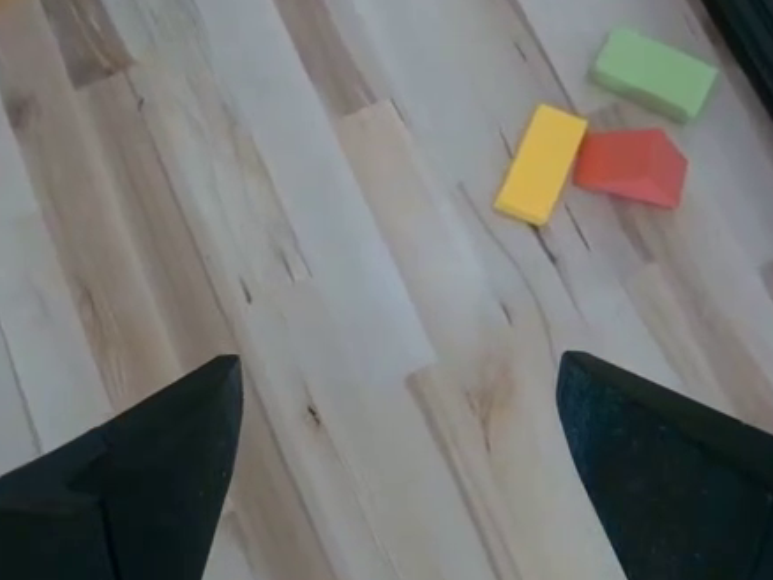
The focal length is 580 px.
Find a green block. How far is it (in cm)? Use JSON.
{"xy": [645, 69], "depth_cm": 31.2}
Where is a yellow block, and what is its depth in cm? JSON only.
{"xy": [555, 134], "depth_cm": 30.9}
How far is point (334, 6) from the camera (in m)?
0.34
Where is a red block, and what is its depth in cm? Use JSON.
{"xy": [632, 164], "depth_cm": 30.2}
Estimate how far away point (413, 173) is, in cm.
32.5
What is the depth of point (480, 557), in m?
0.29
